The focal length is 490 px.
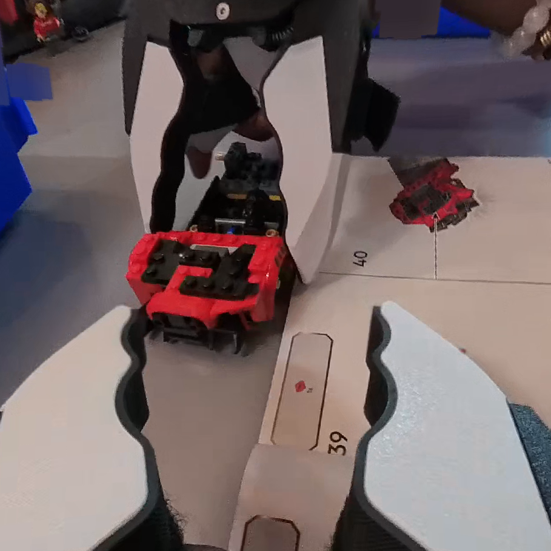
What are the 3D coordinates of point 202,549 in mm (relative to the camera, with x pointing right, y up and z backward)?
(-21, -76, -125)

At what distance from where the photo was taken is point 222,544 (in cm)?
15.0

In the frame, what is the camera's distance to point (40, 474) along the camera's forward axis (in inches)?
2.86

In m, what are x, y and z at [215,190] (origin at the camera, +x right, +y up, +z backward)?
(-0.033, 0.043, -0.266)

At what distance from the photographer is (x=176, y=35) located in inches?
8.69

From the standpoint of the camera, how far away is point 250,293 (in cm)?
19.1

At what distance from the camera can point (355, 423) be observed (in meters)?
0.17

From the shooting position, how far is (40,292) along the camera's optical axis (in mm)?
244

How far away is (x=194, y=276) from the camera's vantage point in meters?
0.20

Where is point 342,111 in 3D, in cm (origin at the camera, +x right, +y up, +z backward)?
(2.4, 5.8, -18.9)

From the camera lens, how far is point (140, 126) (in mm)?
229

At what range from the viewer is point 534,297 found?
20.7 cm
